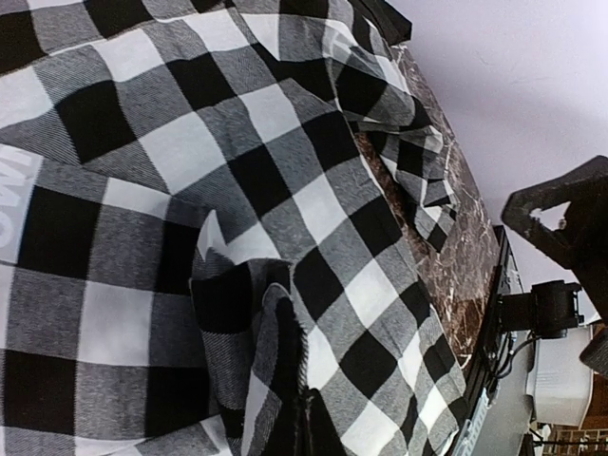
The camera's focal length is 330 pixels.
Prompt: Point <301, 199> is it farther from camera than point <571, 316>?
(A) No
(B) Yes
Response: A

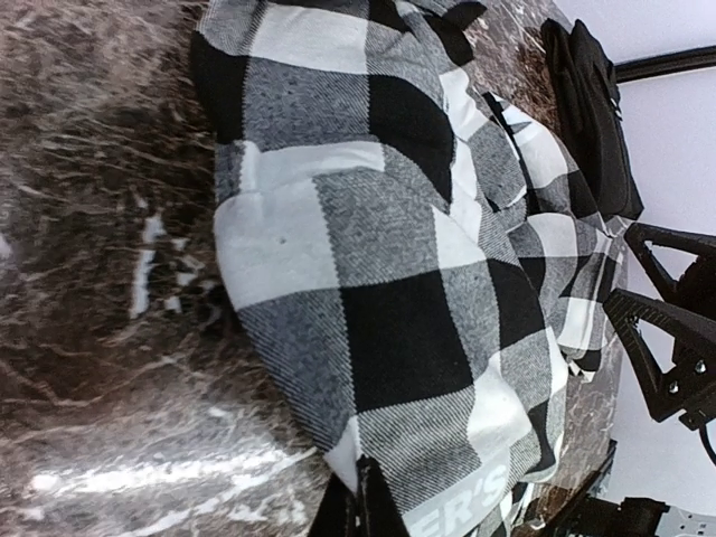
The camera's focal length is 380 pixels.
Prompt: Point <46, 66> is it farther from camera than point <610, 84>?
(A) Yes
(B) No
Response: B

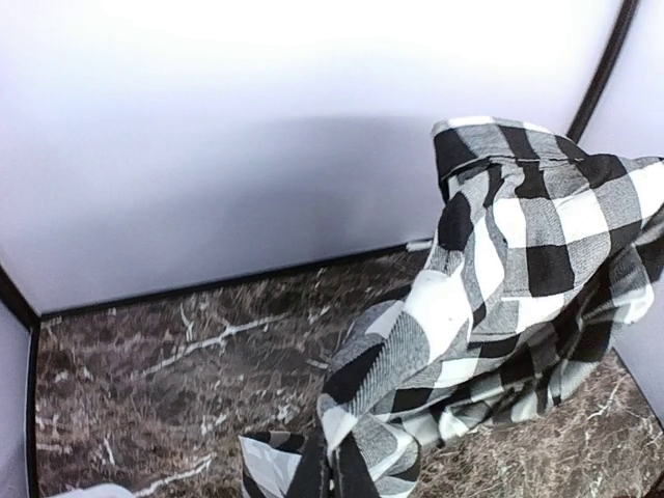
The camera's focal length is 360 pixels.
Prompt: Point <48, 104> is it farther from camera than point <131, 448>?
(A) No
(B) Yes
Response: A

